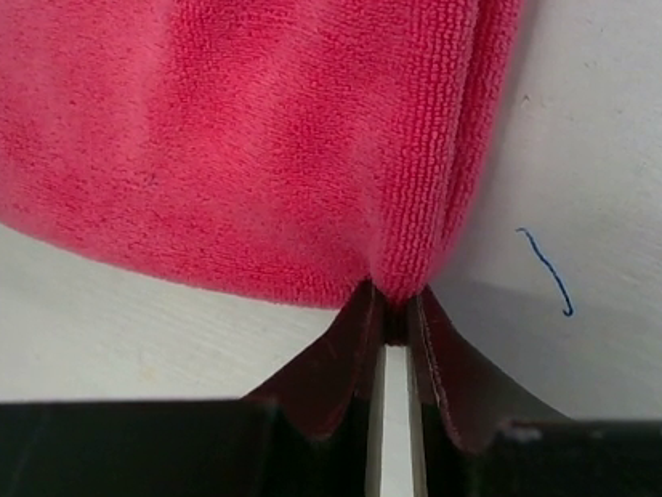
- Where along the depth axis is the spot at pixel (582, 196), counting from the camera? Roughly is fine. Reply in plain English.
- The distance between the lens and the spot at pixel (582, 196) is 126mm.
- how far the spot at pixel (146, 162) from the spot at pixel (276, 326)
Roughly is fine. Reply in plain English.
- A string stretched from the spot at pixel (146, 162) to the spot at pixel (276, 326) would measure 55mm.
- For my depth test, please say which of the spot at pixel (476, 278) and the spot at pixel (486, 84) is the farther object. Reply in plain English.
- For the spot at pixel (476, 278) versus the spot at pixel (486, 84), the deeper object is the spot at pixel (476, 278).
